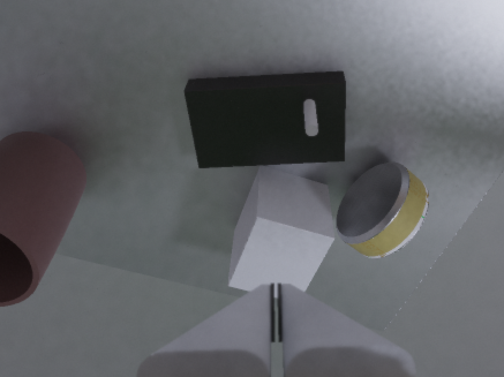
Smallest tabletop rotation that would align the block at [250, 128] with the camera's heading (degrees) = 80 degrees
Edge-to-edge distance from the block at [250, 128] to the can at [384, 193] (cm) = 3.3 centimetres
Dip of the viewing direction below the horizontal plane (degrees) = 54 degrees
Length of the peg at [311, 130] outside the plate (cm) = 4.4 centimetres
